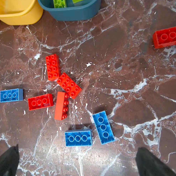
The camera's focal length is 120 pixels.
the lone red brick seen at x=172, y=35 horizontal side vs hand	Right
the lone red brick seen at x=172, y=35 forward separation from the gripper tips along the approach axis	0.21 meters
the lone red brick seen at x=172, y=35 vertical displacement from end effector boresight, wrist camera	Up 0.06 meters
